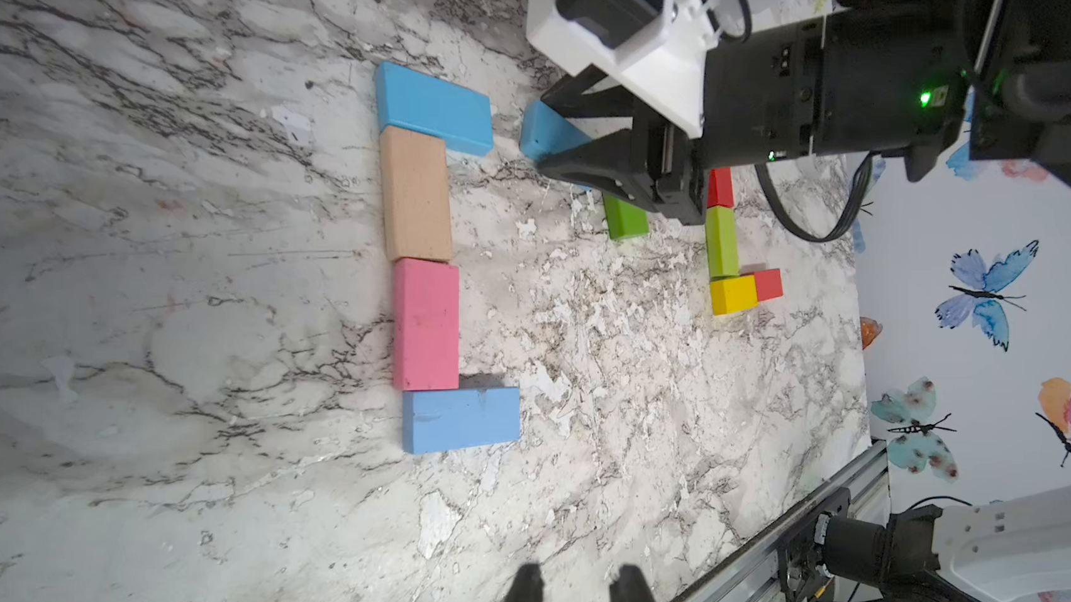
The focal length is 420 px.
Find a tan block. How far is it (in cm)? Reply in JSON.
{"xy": [412, 152], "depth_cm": 21.3}
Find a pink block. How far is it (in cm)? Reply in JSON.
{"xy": [424, 283], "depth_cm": 21.1}
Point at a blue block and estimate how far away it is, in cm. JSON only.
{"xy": [428, 105], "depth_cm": 22.0}
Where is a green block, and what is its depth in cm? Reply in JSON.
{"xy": [722, 220], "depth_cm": 39.5}
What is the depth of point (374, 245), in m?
0.212
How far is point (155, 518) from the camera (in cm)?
15.7
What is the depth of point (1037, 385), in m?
0.585
